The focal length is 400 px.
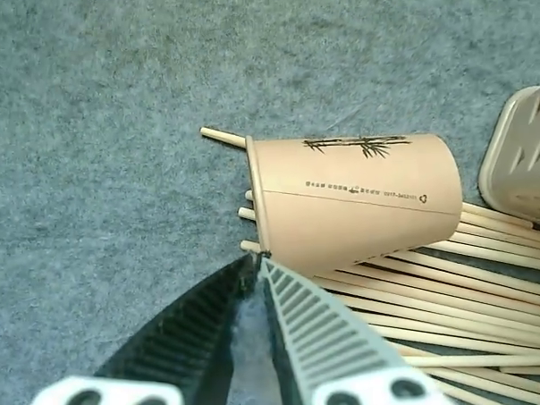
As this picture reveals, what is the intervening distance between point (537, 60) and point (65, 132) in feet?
0.891

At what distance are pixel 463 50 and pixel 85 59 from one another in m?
0.217

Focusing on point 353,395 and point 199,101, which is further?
point 199,101

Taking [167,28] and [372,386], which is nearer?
[372,386]

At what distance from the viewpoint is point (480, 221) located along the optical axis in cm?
21.9

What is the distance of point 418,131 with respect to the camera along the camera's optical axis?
227 millimetres

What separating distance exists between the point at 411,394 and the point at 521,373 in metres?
0.191

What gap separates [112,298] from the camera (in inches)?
9.33

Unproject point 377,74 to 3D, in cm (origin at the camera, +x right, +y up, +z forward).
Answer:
(6.1, 7.2, 22.8)

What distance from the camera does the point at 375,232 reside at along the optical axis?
170 mm

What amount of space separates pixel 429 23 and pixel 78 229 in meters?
0.233

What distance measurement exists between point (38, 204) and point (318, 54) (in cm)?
18.6

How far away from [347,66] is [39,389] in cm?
26.1

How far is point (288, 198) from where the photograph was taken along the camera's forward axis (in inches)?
6.26

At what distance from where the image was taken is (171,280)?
0.770 feet

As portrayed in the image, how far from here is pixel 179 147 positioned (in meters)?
0.235

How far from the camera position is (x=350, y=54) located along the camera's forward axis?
230 mm

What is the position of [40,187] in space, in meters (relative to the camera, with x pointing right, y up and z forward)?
(-0.136, 0.009, 0.241)

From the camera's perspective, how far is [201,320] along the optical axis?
102 millimetres

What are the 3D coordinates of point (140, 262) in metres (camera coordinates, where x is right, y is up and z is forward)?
(-0.076, -0.035, 0.236)

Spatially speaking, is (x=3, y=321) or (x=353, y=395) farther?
(x=3, y=321)
